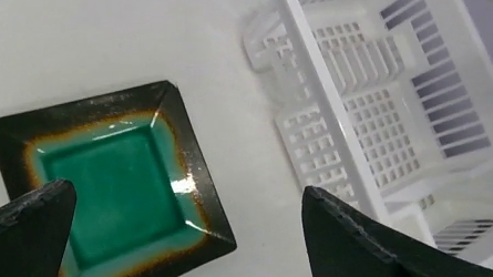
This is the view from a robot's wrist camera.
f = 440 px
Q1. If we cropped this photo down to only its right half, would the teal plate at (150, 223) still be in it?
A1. No

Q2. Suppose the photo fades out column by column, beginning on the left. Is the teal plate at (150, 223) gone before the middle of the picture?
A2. Yes

